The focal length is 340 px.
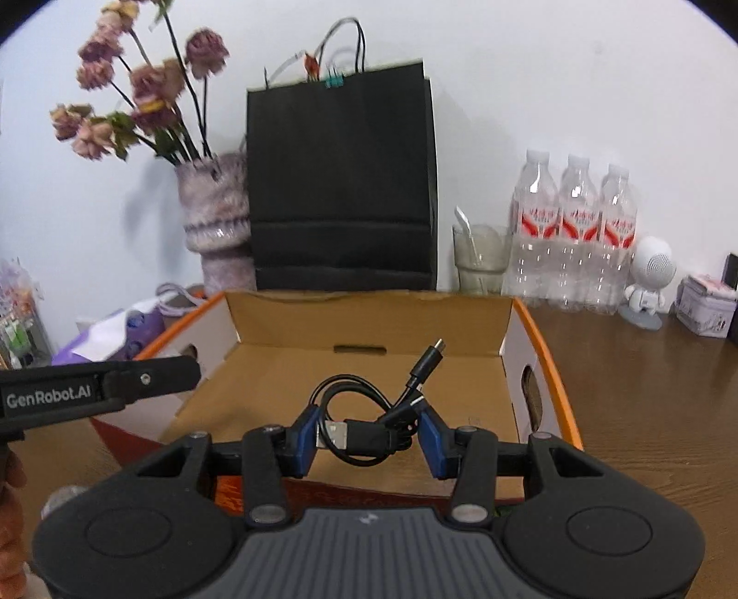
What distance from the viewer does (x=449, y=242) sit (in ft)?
1.621

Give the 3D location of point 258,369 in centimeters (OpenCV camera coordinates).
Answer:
(-12.1, 4.0, 35.5)

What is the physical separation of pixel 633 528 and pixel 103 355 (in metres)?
0.388

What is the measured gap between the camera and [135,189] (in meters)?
0.599

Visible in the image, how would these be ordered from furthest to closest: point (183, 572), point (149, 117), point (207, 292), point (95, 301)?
point (95, 301), point (207, 292), point (149, 117), point (183, 572)

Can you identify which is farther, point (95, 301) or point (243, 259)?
point (95, 301)

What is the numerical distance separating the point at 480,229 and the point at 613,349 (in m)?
0.251

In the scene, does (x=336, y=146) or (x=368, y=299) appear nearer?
(x=368, y=299)

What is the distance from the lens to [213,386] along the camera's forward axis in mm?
329

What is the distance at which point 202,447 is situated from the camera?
0.079 m

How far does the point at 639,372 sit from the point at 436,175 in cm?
35.9

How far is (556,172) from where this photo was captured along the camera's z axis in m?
0.400

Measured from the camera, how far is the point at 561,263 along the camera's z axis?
0.421 m

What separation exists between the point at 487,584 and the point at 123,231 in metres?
0.930

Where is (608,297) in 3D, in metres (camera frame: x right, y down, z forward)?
(0.360, -0.053, 0.427)

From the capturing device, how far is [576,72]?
0.314m

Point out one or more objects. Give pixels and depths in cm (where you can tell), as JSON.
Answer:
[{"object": "coiled black USB cable", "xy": [369, 414]}, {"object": "black paper bag", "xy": [341, 184], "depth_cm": 39.4}, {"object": "glass", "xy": [479, 257]}, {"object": "orange-rimmed cardboard box", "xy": [286, 349], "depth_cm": 38.6}]

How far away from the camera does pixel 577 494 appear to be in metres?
0.055
